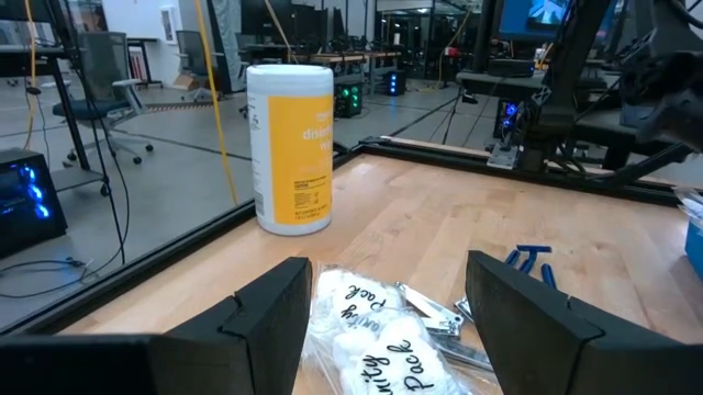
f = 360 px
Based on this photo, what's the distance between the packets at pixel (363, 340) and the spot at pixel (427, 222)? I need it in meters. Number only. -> 0.312
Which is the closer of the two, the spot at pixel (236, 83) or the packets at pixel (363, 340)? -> packets at pixel (363, 340)
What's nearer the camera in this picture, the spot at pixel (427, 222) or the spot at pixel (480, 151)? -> spot at pixel (427, 222)
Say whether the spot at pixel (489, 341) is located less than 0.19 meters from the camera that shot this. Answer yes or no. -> Yes
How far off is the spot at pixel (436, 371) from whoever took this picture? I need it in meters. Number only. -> 0.240
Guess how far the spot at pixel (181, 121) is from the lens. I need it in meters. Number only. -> 4.305
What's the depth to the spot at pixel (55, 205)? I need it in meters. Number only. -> 2.039
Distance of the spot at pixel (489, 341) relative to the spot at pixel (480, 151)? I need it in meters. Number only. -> 0.795
